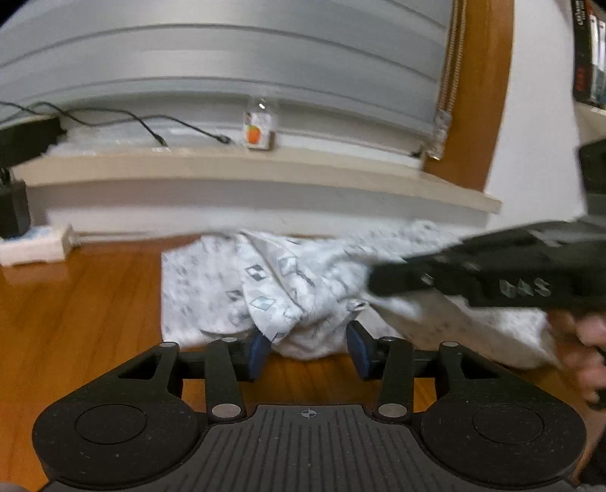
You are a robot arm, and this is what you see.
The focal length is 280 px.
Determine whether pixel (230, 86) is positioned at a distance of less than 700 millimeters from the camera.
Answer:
yes
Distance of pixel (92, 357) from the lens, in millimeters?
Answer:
155
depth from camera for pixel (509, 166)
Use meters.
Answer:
0.452
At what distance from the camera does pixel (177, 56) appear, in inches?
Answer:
11.3
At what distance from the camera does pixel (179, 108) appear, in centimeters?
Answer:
33.2
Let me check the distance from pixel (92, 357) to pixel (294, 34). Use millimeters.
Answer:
448
